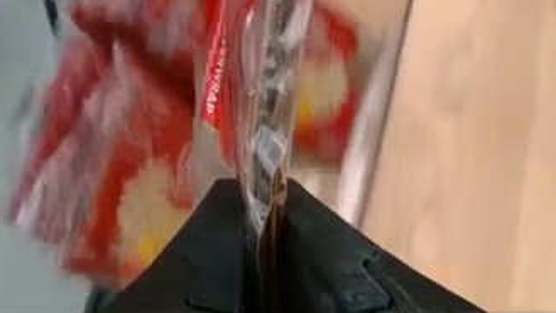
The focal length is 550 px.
Find the real distance, not the image one, between the surface at (x=485, y=38) and the surface at (x=65, y=252).
A: 21.2 cm
B: 85.3 cm
C: 53.6 cm
D: 33.7 cm
D: 33.7 cm

Which is more close to camera, the surface at (x=242, y=207) or the surface at (x=32, y=212)?
A: the surface at (x=242, y=207)
B: the surface at (x=32, y=212)
A: the surface at (x=242, y=207)

Please tell me the depth of the surface at (x=65, y=252) as seen from the camera.
A: 25.4 cm
B: 17.9 cm
A: 25.4 cm

Tell me how far into the scene the surface at (x=511, y=17) sits, measured from the camera.
A: 42.8 cm
B: 69.2 cm
A: 42.8 cm

What's the distance to the surface at (x=485, y=38) from the camera position?
A: 196.0 cm
B: 19.9 cm
C: 42.6 cm
D: 91.4 cm
C: 42.6 cm

What's the distance to the surface at (x=517, y=296) from the camera position?
A: 23.5 cm
B: 58.5 cm
C: 37.1 cm
C: 37.1 cm

Give an estimate of the distance between the surface at (x=242, y=207) and the surface at (x=48, y=195).
A: 19.3 cm
B: 12.4 cm
C: 8.0 cm
A: 19.3 cm

What's the camera depth reading for the surface at (x=48, y=195)?
A: 25.3 cm
B: 13.0 cm
A: 25.3 cm

